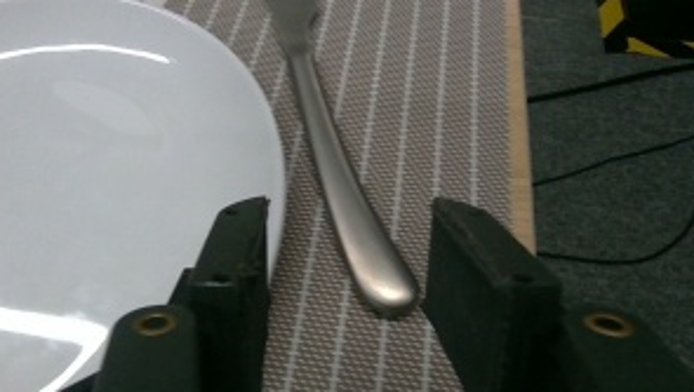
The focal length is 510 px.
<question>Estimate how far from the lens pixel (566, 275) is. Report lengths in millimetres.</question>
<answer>822 millimetres</answer>
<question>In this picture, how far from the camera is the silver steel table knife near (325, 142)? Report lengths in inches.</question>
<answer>7.4 inches</answer>
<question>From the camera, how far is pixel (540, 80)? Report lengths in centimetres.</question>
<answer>103.1 centimetres</answer>
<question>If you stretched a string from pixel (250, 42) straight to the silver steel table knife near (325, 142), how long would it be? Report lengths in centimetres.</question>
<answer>6.3 centimetres</answer>
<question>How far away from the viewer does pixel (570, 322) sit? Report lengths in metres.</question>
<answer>0.071 metres</answer>
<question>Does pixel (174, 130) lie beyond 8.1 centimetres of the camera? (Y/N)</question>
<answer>Y</answer>
